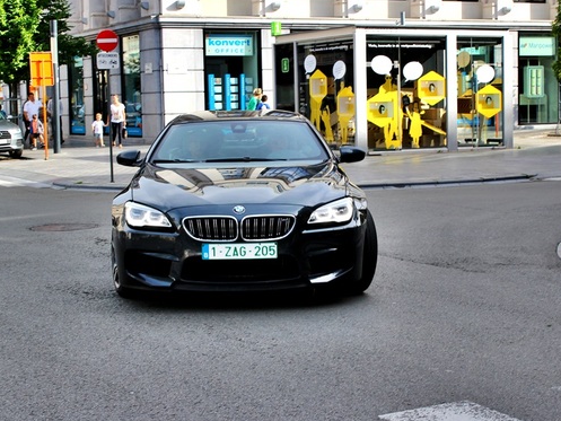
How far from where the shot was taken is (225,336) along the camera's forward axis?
669 centimetres

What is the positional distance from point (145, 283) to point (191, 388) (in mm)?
2093

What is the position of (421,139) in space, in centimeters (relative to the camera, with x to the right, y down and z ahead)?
(365, -184, 2650)

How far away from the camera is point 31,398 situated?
17.4ft

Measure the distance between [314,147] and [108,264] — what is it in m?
2.43

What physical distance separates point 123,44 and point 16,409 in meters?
32.1

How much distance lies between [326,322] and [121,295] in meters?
1.74

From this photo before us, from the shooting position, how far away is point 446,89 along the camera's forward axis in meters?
26.2

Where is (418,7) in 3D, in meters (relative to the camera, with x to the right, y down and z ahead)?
(5.05, -7.44, 37.46)

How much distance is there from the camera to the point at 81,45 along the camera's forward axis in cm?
3667

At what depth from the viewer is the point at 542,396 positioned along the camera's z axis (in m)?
5.29

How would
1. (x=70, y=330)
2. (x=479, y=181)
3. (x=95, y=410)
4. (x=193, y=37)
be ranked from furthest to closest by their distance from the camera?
(x=193, y=37) → (x=479, y=181) → (x=70, y=330) → (x=95, y=410)

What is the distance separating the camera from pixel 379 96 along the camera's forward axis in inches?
1011

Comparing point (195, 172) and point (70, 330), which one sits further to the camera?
point (195, 172)

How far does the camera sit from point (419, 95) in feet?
85.1

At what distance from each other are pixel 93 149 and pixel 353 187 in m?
25.9

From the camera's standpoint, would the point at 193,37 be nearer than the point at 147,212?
No

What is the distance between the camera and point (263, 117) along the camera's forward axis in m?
9.24

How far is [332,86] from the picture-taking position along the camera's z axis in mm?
26202

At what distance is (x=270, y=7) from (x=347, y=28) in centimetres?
1005

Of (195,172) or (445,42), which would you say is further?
(445,42)

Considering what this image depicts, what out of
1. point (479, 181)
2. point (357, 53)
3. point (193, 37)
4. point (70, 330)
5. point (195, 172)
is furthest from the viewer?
point (193, 37)

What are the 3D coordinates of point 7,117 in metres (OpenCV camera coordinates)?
(-8.71, -2.95, 32.61)
